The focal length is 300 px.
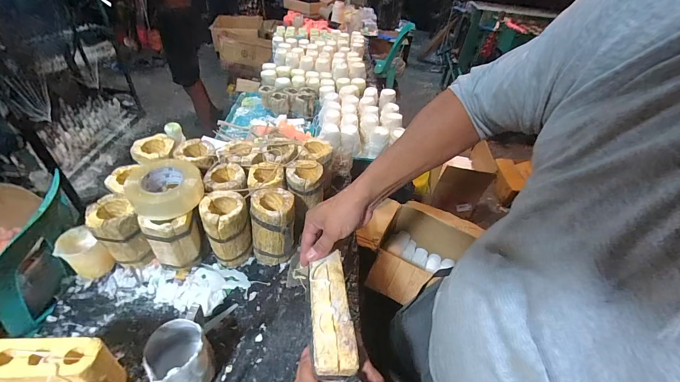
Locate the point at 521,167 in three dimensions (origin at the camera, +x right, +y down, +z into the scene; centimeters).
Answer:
(124.3, -16.0, 204.2)

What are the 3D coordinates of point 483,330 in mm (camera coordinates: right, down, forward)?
(141, 137, 292)

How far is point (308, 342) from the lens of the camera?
22.69 inches

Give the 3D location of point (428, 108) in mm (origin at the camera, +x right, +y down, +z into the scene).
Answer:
(133, -124, 447)

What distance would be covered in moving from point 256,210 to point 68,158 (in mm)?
1821

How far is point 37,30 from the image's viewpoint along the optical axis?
1.439 m

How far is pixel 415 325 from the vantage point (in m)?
0.576

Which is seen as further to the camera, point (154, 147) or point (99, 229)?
point (154, 147)

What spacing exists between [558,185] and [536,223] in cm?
3.6

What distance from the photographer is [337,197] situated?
433 millimetres

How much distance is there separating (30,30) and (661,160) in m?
2.196

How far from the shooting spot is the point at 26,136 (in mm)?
1485

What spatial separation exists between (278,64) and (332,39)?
16.57 inches

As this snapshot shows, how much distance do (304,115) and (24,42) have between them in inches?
55.97

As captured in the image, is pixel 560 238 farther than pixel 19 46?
No

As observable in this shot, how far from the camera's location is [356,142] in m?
0.987

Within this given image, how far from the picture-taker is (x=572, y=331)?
0.700 ft

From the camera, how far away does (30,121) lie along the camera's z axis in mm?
1503

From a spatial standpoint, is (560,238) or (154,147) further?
(154,147)

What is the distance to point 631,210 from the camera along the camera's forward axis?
0.601 ft

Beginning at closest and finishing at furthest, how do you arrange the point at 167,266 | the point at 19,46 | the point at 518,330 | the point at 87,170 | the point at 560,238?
the point at 560,238 < the point at 518,330 < the point at 167,266 < the point at 19,46 < the point at 87,170

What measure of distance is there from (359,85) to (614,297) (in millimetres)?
1303

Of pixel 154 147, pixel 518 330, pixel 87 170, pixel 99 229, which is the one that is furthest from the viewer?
pixel 87 170
